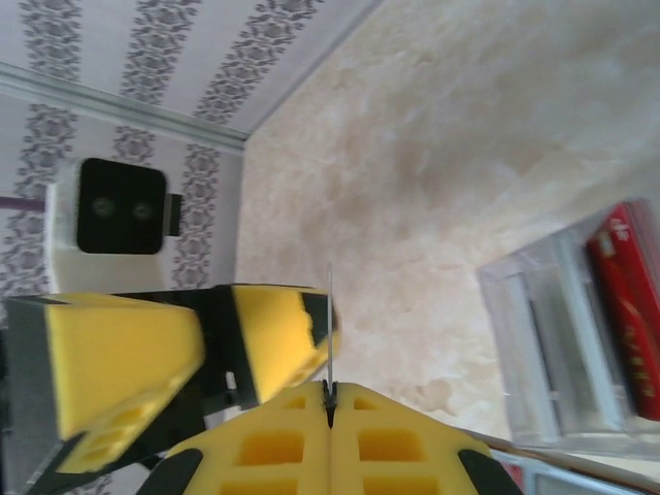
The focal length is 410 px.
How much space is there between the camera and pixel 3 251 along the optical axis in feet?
2.14

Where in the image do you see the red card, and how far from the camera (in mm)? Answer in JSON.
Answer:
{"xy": [629, 310], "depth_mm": 172}

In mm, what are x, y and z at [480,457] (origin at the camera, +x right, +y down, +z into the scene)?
(22, 31, 60)

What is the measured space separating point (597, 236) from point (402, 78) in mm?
288

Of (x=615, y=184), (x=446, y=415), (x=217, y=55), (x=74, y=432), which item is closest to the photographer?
(x=74, y=432)

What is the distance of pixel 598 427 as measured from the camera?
224 millimetres

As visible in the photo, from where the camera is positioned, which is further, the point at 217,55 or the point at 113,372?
the point at 217,55

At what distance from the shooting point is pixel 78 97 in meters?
0.73

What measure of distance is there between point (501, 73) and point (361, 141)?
18.4cm

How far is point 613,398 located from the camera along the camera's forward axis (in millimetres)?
165

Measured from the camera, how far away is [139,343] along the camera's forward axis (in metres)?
0.11

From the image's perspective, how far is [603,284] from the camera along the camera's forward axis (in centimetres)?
19.1

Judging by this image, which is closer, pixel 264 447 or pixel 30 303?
pixel 264 447

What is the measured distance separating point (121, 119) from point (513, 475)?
2.712 ft

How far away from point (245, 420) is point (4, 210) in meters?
0.79

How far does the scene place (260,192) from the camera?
28.68 inches

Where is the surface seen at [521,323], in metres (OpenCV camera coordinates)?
(0.102, 0.038, 0.216)

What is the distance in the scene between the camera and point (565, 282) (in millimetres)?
188
